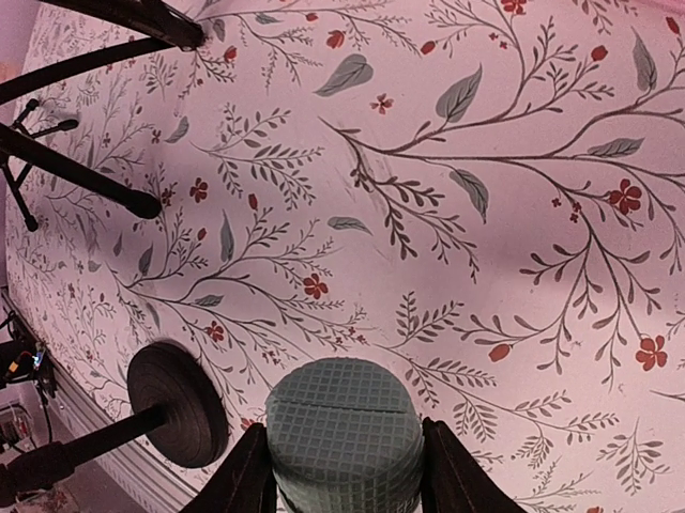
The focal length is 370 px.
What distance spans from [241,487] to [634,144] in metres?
0.189

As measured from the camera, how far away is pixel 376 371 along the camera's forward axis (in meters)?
0.088

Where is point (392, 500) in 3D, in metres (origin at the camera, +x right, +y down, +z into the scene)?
(0.011, 0.058, 0.071)

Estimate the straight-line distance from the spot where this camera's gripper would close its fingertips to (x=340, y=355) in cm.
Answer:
10.2

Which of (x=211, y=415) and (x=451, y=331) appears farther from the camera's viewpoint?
(x=211, y=415)

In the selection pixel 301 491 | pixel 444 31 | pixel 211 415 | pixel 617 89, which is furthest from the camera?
pixel 211 415

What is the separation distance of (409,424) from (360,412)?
0.012m

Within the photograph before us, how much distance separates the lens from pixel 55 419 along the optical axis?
1.459 ft

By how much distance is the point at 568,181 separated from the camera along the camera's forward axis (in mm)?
138

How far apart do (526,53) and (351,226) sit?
0.123 m

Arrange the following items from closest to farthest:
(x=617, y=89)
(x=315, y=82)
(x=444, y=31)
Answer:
(x=617, y=89)
(x=444, y=31)
(x=315, y=82)

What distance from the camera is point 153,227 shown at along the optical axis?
0.252 metres

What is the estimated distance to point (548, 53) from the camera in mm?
133

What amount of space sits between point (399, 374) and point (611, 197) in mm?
136

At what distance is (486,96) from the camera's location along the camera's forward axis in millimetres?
149

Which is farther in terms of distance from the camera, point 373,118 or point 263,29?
point 263,29

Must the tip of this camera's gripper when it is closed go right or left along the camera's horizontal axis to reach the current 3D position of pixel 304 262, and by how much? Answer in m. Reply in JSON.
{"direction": "left", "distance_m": 0.023}

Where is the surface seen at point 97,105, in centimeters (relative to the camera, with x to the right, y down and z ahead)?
(-24.2, -14.7, 28.1)

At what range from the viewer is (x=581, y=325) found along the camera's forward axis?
14.1 centimetres

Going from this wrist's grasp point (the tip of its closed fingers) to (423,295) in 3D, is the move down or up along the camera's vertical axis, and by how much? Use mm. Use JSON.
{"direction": "up", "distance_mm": 32}

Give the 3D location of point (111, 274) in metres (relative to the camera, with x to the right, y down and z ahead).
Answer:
(-0.213, 0.018, 0.287)

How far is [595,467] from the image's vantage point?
0.139 metres

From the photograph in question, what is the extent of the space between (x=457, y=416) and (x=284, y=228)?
139 millimetres

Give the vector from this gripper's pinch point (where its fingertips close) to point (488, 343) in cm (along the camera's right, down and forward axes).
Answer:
(6.8, -1.0, 6.8)

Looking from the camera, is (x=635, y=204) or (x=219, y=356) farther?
(x=219, y=356)

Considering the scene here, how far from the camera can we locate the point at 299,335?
0.673ft

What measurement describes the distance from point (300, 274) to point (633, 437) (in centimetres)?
20.5
